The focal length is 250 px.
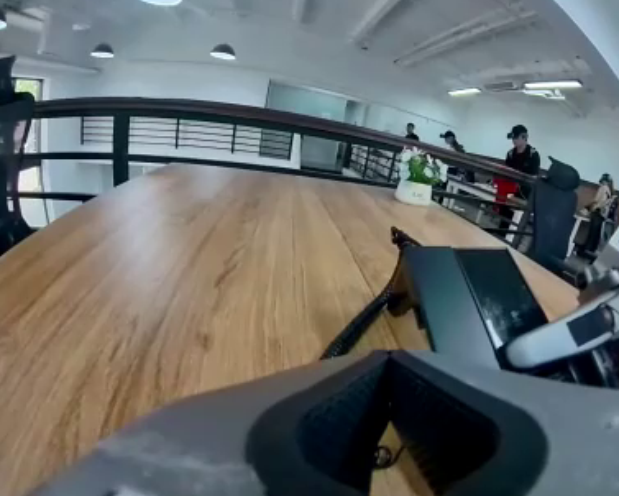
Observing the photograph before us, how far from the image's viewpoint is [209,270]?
318 millimetres

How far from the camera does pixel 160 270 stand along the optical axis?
0.995ft

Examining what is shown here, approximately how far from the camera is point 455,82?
479.2 centimetres

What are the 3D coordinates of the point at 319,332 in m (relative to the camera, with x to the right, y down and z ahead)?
(0.008, 0.084, 0.245)

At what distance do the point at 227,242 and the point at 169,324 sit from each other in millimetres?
175

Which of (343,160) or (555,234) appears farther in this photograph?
(343,160)

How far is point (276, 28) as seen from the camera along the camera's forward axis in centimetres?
465.5

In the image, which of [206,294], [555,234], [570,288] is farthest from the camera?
[555,234]

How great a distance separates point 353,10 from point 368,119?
264.7cm

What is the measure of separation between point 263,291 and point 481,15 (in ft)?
15.562

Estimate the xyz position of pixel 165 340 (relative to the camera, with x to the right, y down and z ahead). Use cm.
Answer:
(-13.2, 8.2, 21.6)

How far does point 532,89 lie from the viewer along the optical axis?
9.161 feet

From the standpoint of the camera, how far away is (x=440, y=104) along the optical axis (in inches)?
204.63

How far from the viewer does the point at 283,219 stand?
1.653 ft

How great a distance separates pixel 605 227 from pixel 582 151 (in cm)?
159.1

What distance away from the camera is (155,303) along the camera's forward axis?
0.255 metres

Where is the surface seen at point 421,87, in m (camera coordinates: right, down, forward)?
(2.772, -4.323, 5.316)

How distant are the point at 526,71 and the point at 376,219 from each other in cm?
536.8

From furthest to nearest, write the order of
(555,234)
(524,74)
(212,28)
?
(212,28) > (524,74) > (555,234)

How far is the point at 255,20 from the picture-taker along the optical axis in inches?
176.25

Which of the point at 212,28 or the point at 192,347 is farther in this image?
the point at 212,28

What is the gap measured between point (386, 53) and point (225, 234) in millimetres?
7022

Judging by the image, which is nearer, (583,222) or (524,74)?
(583,222)
